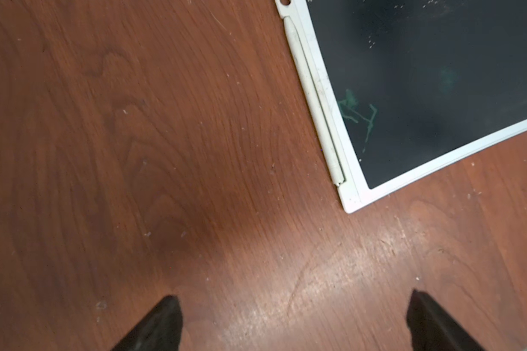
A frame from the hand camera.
Which horizontal direction, as seen in the wrist camera image, should the faint green scribble at pixel (352, 113) be moved so it's aligned with the gripper?
Left.
Is your hand currently to the left of the docked stylus at pixel (313, 99)?
Yep.
